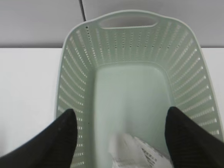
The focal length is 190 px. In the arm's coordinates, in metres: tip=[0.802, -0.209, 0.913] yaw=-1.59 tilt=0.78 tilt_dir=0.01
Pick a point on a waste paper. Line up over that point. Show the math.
Waste paper: pixel (138, 159)
Spot straight below the gripper: (122, 138)
Error right in the picture ~ 0.020 m
Error up in the picture ~ -0.027 m
Picture right, in the arm's axes = (cos(yaw), sin(yaw)) = (cos(-1.59), sin(-1.59)) = (-0.019, -1.000)
Picture up, in the arm's axes = (-sin(yaw), cos(yaw)) = (1.000, -0.019)
Move = error right * picture right + error up * picture up = 0.020 * (-0.019, -1.000) + (-0.027) * (1.000, -0.019) = (-0.027, -0.019) m
Goal = tip + move = (0.802, -0.209) + (-0.027, -0.019) = (0.775, -0.228) m
Length of the move = sqrt((-0.027)**2 + (-0.019)**2) = 0.033 m
Lined up already (within 0.02 m)? 0.033 >= 0.02, so no
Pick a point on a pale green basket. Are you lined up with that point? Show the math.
Pale green basket: pixel (77, 55)
Spot straight below the gripper: (122, 138)
Error right in the picture ~ -0.053 m
Error up in the picture ~ 0.090 m
Picture right, in the arm's axes = (cos(yaw), sin(yaw)) = (cos(-1.59), sin(-1.59)) = (-0.019, -1.000)
Picture up, in the arm's axes = (-sin(yaw), cos(yaw)) = (1.000, -0.019)
Move = error right * picture right + error up * picture up = -0.053 * (-0.019, -1.000) + 0.090 * (1.000, -0.019) = (0.091, 0.051) m
Goal = tip + move = (0.802, -0.209) + (0.091, 0.051) = (0.893, -0.158) m
Length of the move = sqrt(0.091**2 + 0.051**2) = 0.104 m
Lined up (within 0.02 m)? 0.104 >= 0.02, so no
